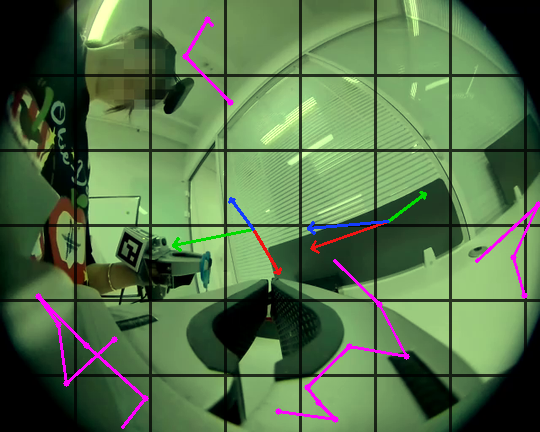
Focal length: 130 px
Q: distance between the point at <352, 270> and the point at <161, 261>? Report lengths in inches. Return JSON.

{"value_in": 21.8}

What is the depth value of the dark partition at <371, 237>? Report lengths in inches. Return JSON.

{"value_in": 14.5}

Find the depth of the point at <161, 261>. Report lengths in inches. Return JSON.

{"value_in": 7.4}

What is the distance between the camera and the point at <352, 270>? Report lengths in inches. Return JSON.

{"value_in": 15.6}

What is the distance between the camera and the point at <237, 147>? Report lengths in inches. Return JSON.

{"value_in": 39.6}

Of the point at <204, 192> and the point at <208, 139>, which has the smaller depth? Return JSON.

{"value": "point at <208, 139>"}

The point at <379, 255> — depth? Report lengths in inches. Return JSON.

{"value_in": 13.7}

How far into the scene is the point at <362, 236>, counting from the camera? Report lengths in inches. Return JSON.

{"value_in": 15.3}

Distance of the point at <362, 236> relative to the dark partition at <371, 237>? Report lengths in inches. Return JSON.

{"value_in": 1.3}

